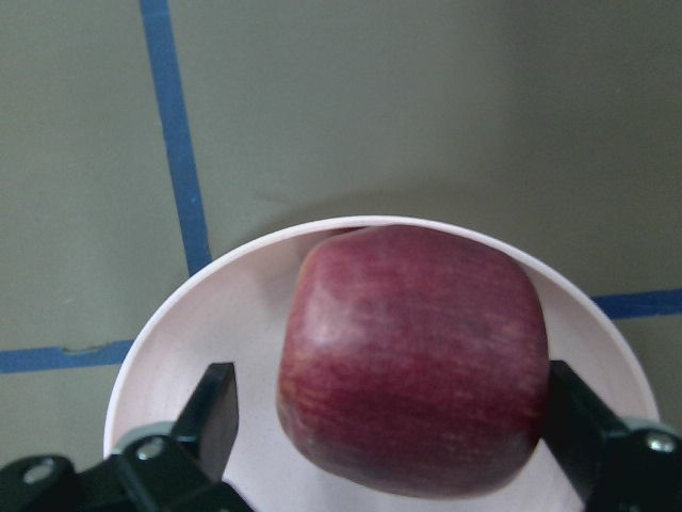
> How far is the fingertip position from the apple at (412,378)? I need it in m. A rough figure will do.
About 0.04 m from the apple at (412,378).
